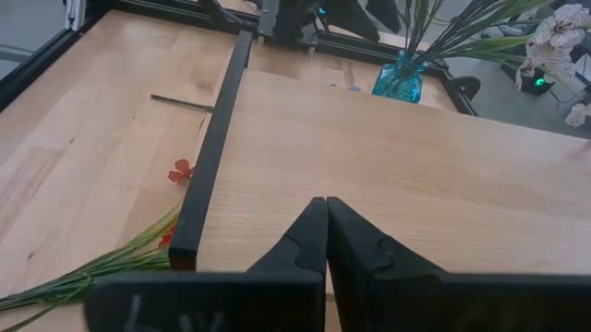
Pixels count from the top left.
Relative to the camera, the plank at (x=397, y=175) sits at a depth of 22.2 centimeters.
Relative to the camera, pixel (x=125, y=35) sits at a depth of 52.6 centimeters.
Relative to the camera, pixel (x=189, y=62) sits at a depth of 51.4 centimeters.
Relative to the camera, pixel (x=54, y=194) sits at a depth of 30.3 centimeters.
